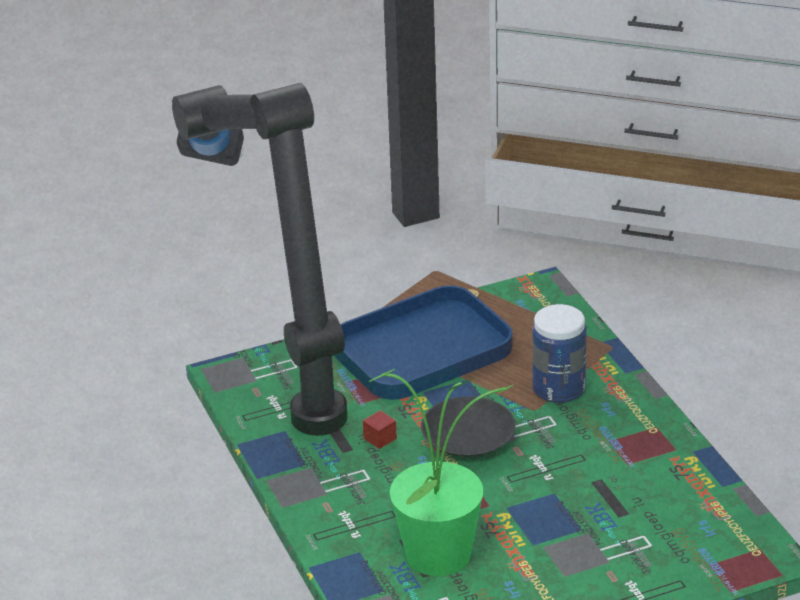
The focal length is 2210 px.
**How wide is the cube at (379,429) where the fingers would close on it in feet?**
0.2

**Quick one: depth of the jar at (559,354) in feet?**
11.0

**Width across the jar at (559,354), please. In feet, please.**
0.3

**Checking: how far is the cube at (379,429) from my camera right now in feet?**
10.9

**what length is the jar at (559,354)
In feet, please.**
0.5

